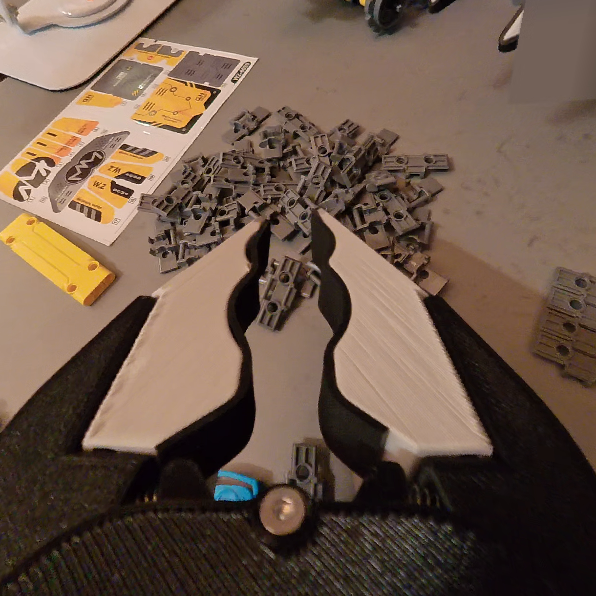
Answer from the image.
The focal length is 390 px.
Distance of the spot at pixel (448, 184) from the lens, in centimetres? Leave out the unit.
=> 22.7
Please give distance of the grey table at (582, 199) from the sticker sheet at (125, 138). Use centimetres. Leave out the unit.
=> 29.7
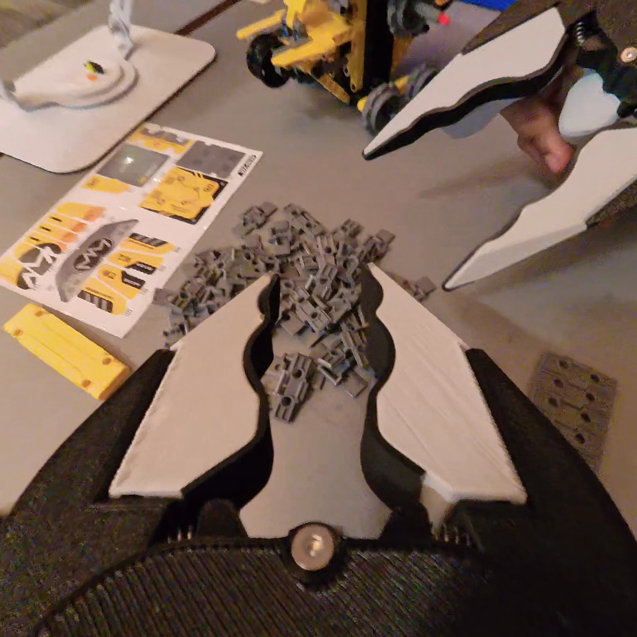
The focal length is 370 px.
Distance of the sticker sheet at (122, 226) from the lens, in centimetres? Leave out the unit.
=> 28.2
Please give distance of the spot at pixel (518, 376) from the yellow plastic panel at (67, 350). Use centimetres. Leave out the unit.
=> 26.7
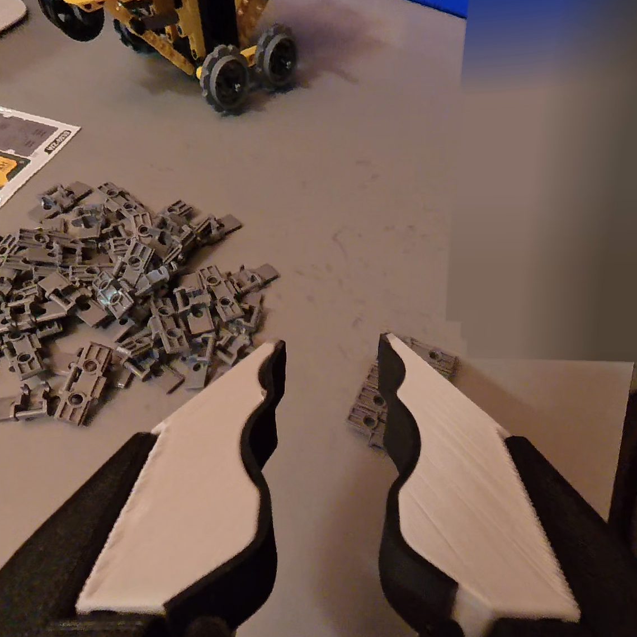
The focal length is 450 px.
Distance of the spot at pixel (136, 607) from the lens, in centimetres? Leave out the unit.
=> 5.8
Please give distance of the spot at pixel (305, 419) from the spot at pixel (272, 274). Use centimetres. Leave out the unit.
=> 9.1
